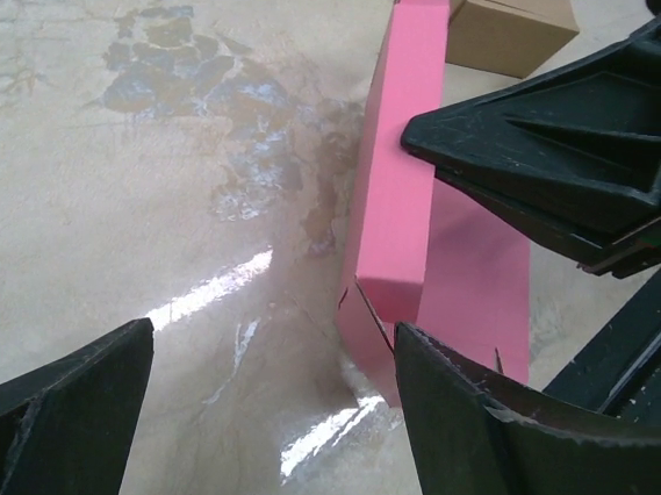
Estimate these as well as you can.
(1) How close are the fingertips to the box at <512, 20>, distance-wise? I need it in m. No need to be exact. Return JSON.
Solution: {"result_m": 0.27}
